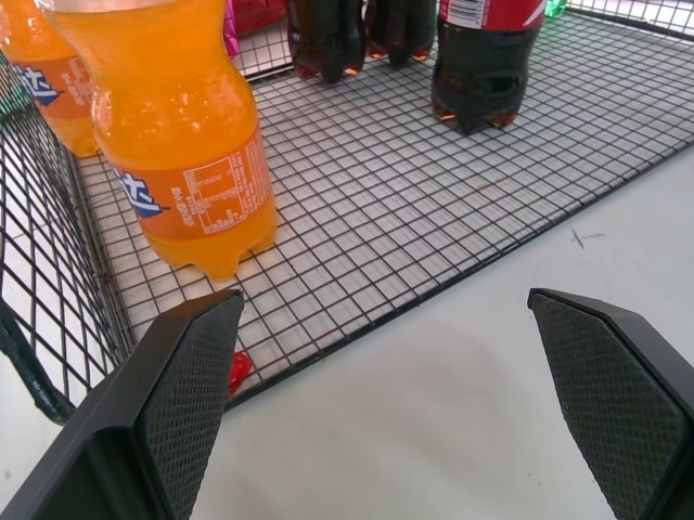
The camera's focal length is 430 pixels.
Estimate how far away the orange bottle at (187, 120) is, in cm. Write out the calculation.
Physical size ≈ 6.0 cm
Edge pixels: (104, 154), (251, 94)
Size in the image = √((251 − 104)² + (154 − 94)²) = 159 px
Distance = focal length × physical size / size in the image = 430 × 6.0 / 159 = 16.2 cm
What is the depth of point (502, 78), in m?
0.252
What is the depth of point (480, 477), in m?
0.137
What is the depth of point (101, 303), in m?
0.198
